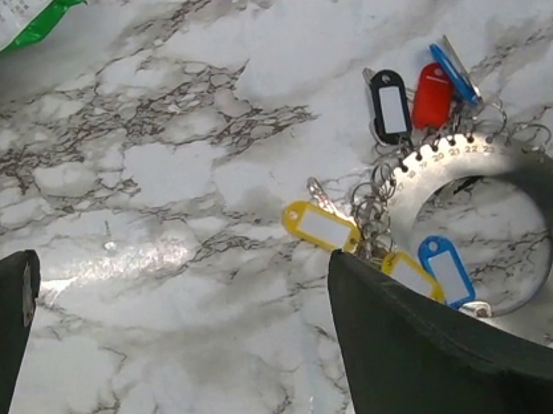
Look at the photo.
To reach the yellow tag at pixel (308, 220), the round metal plate at pixel (458, 157) would have to move horizontally in the image, toward the left.
The red tag at pixel (434, 94) is, relative to the gripper in this image, on the right.
For the red tag at pixel (434, 94) versus the round metal plate at pixel (458, 157) in the camera frame, the vertical direction is up.
In image terms, the vertical direction the yellow tag at pixel (308, 220) must move to reach the red tag at pixel (434, 94) is up.
